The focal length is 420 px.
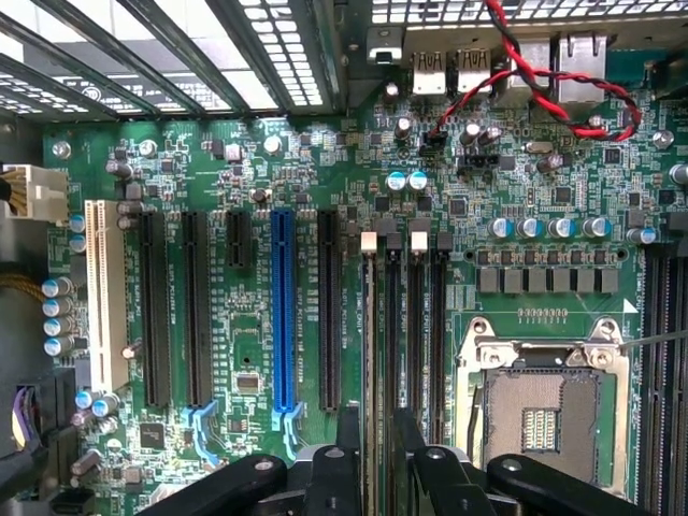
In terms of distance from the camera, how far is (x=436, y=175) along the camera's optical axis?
0.188 meters

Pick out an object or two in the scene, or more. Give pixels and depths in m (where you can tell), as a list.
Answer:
- CPU socket (543, 403): 0.189 m
- red-and-black twisted wire (559, 91)

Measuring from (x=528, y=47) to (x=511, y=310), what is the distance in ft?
0.349

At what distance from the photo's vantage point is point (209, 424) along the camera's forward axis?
200 mm

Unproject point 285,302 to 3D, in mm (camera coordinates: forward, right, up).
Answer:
(185, -25, -17)

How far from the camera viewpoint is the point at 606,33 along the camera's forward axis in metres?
0.153

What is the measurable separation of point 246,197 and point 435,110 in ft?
0.304

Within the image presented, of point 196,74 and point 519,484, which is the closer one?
point 519,484

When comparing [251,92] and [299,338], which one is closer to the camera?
[251,92]

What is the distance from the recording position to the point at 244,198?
0.193 metres

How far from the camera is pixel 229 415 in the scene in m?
0.200

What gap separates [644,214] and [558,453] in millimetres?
113

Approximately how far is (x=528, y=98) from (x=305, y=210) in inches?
4.09

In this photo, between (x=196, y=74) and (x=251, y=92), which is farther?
(x=251, y=92)

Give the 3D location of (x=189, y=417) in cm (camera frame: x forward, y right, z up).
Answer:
(18.9, -6.9, -6.9)

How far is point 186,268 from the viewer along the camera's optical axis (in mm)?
192

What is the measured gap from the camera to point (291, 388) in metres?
0.190

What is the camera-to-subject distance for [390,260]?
181mm
